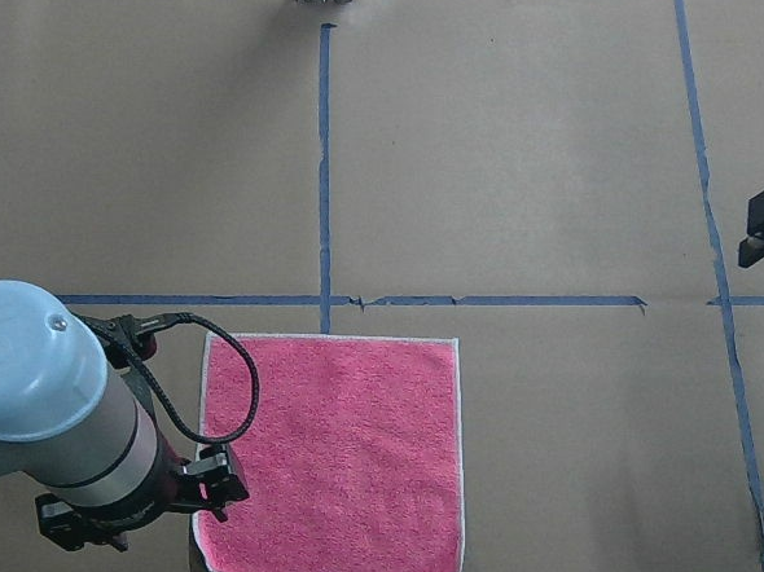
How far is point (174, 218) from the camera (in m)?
0.93
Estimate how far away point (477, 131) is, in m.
0.97
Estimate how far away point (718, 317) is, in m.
0.89
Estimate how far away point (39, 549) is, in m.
0.81
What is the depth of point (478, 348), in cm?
88.3
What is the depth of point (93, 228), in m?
0.93
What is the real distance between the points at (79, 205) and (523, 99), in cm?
48.7
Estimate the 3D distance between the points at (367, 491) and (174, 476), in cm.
26.5
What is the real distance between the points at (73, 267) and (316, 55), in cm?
36.2
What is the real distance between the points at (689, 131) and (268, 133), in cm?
45.3
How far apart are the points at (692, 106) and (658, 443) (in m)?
0.39
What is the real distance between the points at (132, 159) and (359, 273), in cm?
27.3
